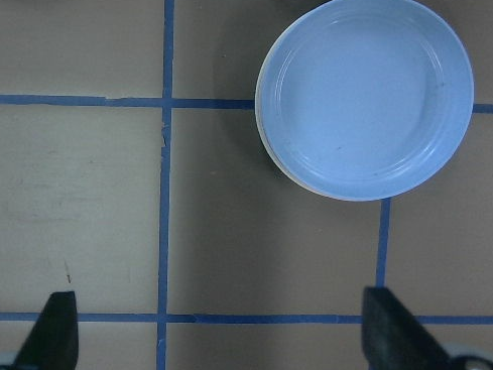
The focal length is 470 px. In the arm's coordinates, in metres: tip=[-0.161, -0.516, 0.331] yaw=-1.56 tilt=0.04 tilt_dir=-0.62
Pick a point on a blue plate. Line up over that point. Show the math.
Blue plate: pixel (364, 90)
Where the gripper would land: (186, 160)
Gap right in the picture ≈ 0.187 m
Gap up in the picture ≈ 0.073 m
Picture right, in the arm's axes = (cos(yaw), sin(yaw)) = (cos(-1.56), sin(-1.56)) = (0.011, -1.000)
Picture up, in the arm's axes = (-sin(yaw), cos(yaw)) = (1.000, 0.011)
Move = gap right × picture right + gap up × picture up = 0.187 × (0.011, -1.000) + 0.073 × (1.000, 0.011) = (0.075, -0.186) m
Goal = tip + move = (-0.161, -0.516) + (0.075, -0.186) = (-0.086, -0.702) m
Distance to move = √(0.075² + (-0.186)²) = 0.201 m
Lined up before moving (within 0.02 m)? 0.201 ≥ 0.02, so no
